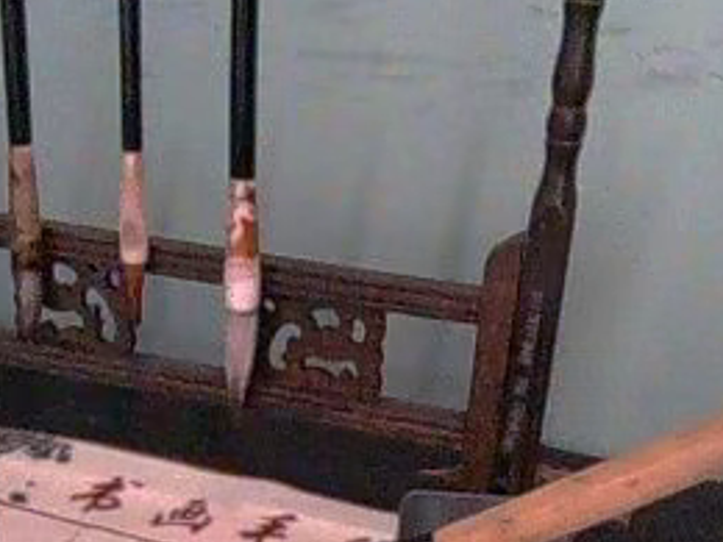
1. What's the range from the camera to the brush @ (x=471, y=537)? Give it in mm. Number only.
262
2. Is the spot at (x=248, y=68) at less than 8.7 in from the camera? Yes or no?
no
